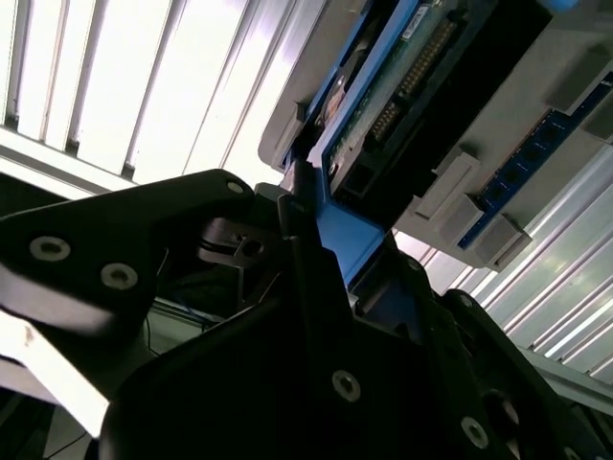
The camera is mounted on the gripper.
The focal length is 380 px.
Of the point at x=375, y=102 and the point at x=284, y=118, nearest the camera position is the point at x=375, y=102.
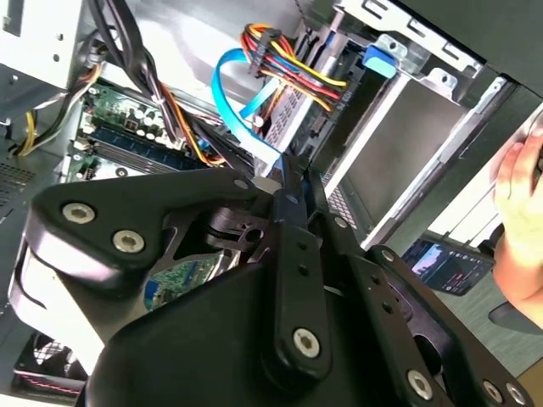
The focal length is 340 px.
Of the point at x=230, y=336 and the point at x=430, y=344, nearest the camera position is the point at x=230, y=336.
